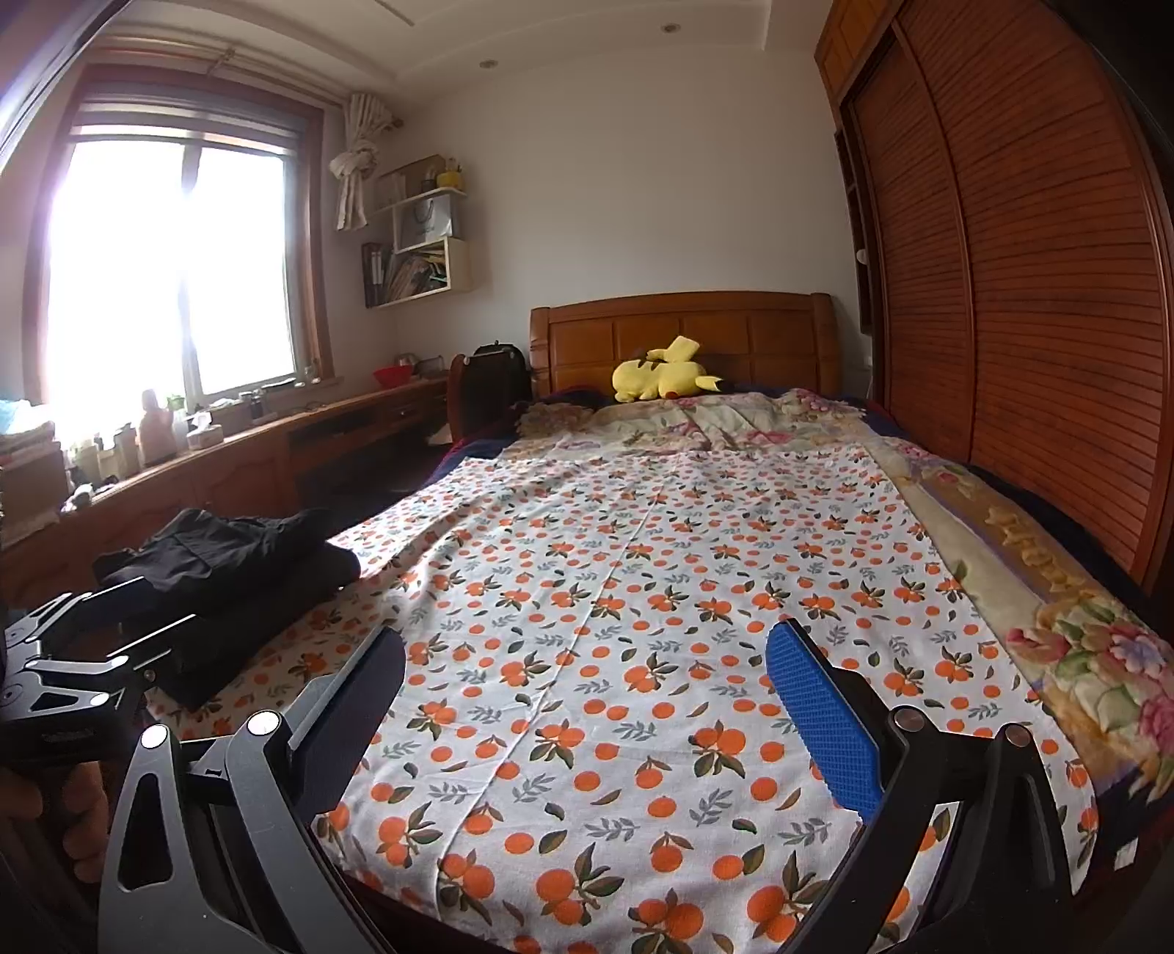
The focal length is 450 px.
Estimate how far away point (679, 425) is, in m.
1.61
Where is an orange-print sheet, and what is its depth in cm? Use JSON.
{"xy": [585, 770], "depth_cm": 32.1}
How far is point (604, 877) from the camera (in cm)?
22.0
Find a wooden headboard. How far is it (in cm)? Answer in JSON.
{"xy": [768, 339], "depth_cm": 187.0}
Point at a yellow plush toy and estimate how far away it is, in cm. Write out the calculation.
Pixel: (670, 372)
Opposite edges: (612, 380), (697, 363)
Apparent size = sqrt((697 - 612)**2 + (380 - 363)**2) = 87 px
Physical size ~ 37.5 cm
Depth = focal length * physical size / apparent size = 450 * 37.5 / 87 = 194.0 cm
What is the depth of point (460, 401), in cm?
151.7
